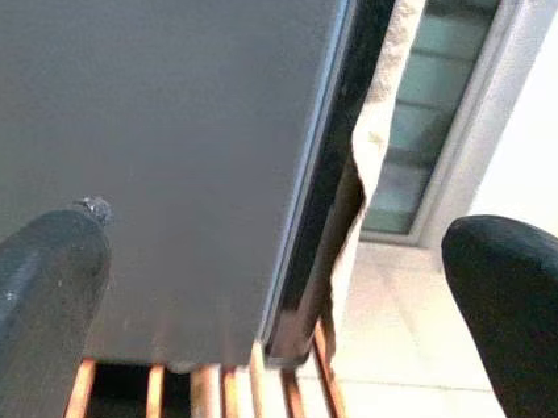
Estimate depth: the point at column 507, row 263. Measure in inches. I'd estimate 3.4 in.
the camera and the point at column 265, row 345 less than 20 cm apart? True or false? false
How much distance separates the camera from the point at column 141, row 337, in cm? The point at column 141, row 337 sits about 32.0 cm away.
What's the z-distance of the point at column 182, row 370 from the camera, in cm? Maybe 34.6 cm.
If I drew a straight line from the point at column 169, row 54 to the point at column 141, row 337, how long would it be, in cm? About 17.5 cm apart.
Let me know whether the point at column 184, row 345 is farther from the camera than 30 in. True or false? false
